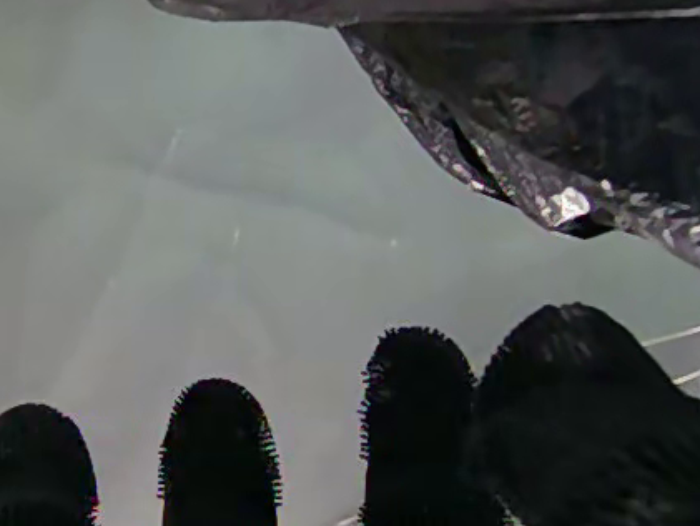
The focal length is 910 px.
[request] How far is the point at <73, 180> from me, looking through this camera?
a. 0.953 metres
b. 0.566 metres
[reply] b
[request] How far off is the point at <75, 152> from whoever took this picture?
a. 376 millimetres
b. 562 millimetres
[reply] b
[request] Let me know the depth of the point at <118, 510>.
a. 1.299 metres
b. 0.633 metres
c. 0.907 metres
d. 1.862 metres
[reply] b
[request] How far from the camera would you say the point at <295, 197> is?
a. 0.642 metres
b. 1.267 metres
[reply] a
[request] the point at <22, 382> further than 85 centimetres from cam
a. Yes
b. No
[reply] b
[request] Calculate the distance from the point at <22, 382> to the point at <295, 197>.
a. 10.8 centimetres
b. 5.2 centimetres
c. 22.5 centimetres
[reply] c
